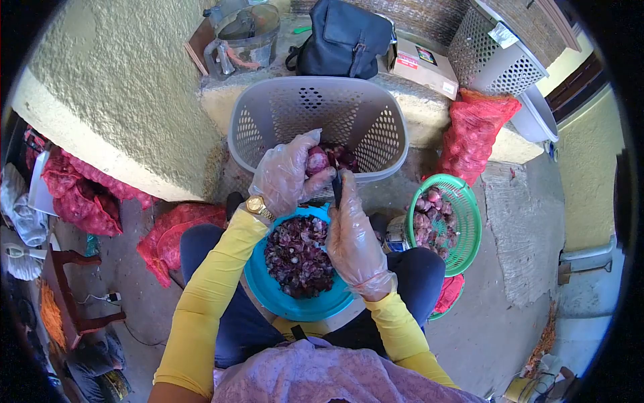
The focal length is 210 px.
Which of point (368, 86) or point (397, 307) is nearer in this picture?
point (397, 307)

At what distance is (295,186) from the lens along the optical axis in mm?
295

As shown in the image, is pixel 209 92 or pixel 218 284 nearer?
pixel 218 284

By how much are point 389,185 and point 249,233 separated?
730 mm

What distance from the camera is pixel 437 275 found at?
33.6 cm

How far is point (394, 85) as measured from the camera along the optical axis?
0.597m

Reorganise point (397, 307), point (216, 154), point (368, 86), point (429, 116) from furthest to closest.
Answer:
point (216, 154)
point (429, 116)
point (368, 86)
point (397, 307)

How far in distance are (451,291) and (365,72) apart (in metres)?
0.852

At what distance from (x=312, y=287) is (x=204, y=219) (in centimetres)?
47.7

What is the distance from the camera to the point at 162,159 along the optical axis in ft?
1.408

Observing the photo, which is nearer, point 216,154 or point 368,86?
point 368,86

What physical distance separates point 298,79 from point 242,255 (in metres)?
0.492

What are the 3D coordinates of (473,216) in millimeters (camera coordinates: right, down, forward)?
(563, 50, 572)

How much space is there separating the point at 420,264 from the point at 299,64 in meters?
0.631

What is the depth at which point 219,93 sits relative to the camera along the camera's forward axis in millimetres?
571

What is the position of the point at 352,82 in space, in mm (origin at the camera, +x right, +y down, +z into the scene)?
(111, -347, 525)

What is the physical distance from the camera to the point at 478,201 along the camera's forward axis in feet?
3.033

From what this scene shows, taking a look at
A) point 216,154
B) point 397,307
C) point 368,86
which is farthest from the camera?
point 216,154

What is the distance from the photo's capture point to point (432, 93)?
2.014 ft

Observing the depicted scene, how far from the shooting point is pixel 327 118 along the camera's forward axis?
2.388ft

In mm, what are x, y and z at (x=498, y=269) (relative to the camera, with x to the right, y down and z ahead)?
(1122, 407, 830)

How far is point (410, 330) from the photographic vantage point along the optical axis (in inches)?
10.21

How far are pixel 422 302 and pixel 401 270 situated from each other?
0.295ft
